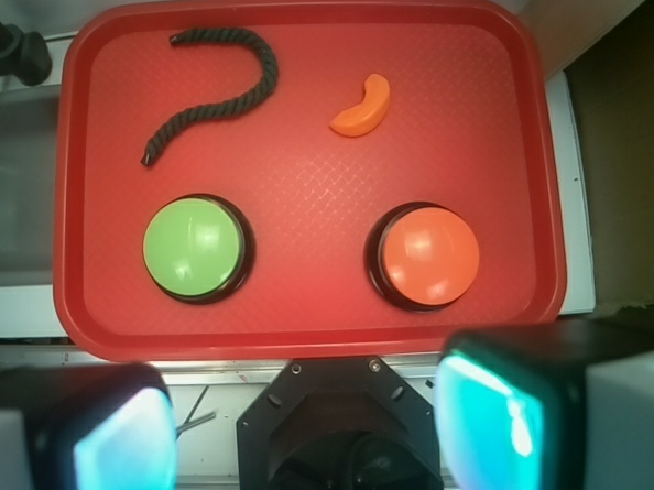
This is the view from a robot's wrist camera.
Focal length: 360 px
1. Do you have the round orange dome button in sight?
Yes.
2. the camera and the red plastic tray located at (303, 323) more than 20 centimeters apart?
Yes.
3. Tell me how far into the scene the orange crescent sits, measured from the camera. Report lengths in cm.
The orange crescent appears at a camera distance of 31.2 centimeters.
